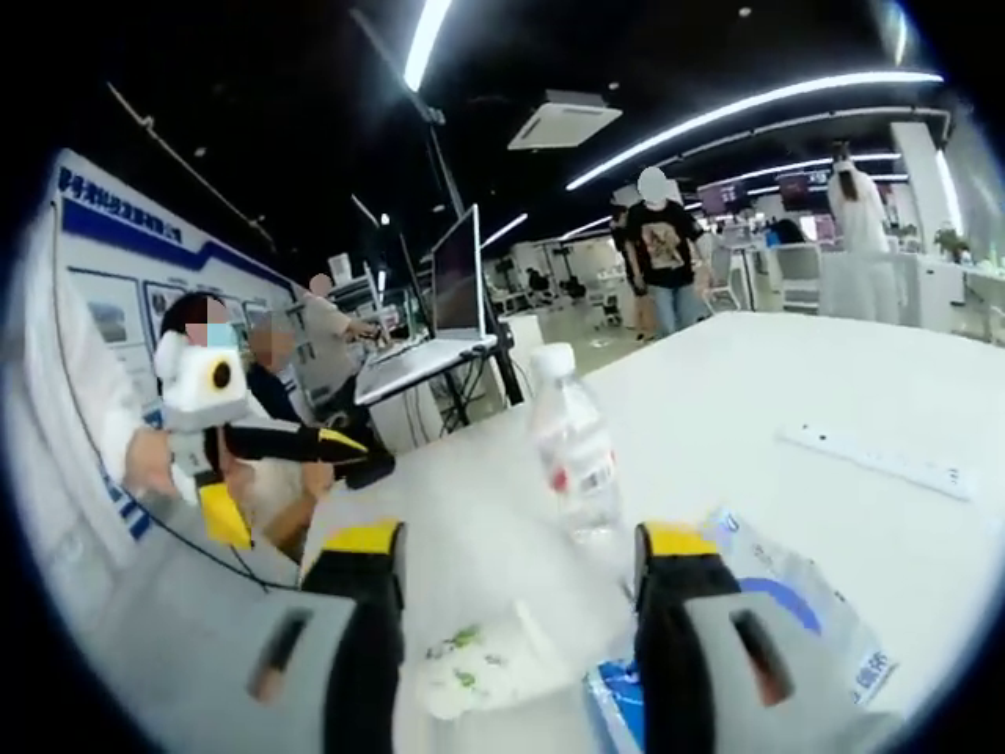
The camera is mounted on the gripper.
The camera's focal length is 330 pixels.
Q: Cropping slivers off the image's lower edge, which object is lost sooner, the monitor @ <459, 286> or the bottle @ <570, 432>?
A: The bottle
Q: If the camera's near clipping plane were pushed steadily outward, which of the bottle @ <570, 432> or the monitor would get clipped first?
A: The bottle
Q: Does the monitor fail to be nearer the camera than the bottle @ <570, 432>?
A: Yes
